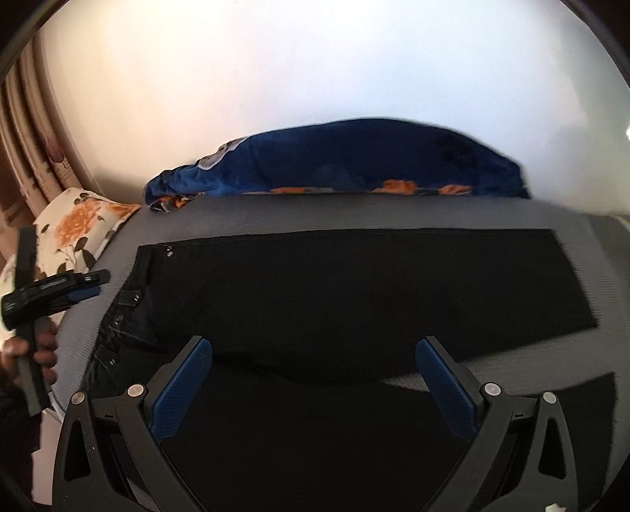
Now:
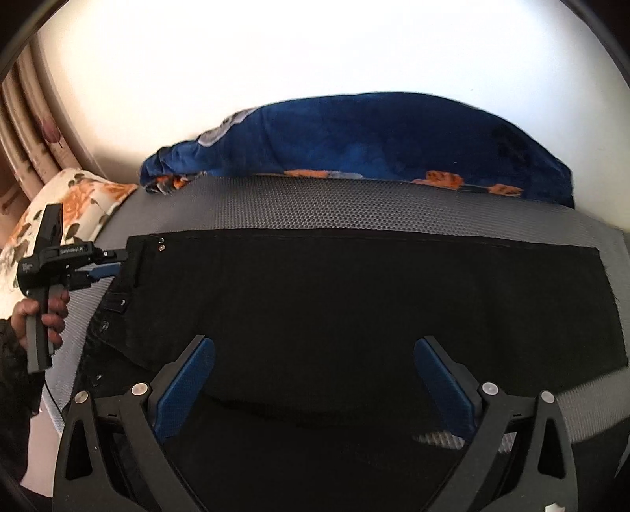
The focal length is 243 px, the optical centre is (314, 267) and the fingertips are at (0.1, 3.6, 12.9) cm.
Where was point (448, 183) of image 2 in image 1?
[403, 189]
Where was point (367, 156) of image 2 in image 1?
[335, 173]
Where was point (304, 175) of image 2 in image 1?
[286, 192]
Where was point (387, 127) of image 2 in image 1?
[350, 148]
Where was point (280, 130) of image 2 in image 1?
[266, 156]
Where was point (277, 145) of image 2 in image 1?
[263, 168]
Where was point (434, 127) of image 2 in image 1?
[387, 144]
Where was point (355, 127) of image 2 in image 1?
[325, 151]
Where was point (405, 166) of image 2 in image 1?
[366, 178]
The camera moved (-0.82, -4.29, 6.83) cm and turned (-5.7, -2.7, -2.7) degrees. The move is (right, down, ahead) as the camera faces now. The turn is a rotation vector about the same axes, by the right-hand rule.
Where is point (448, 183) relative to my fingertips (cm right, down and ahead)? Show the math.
Match in image 1: (403, 189)
Lens distortion: too large to triangulate
Depth by eye ≈ 26.8 cm
Right of the camera ≈ 17.6 cm
Down from the camera ≈ -11.0 cm
From the fingertips = (right, down, depth) - fingertips = (17.6, -11.0, 26.8) - (0.1, 3.6, 12.9) = (17.5, -14.6, 13.9) cm
Between the fingers? no
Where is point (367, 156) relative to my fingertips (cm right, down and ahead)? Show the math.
Match in image 1: (335, 173)
Lens distortion: too large to triangulate
Depth by eye ≈ 27.4 cm
Right of the camera ≈ 6.7 cm
Down from the camera ≈ -13.9 cm
From the fingertips = (right, down, depth) - fingertips = (6.7, -13.9, 27.4) - (0.1, 3.6, 12.9) = (6.6, -17.5, 14.5) cm
Between the fingers? no
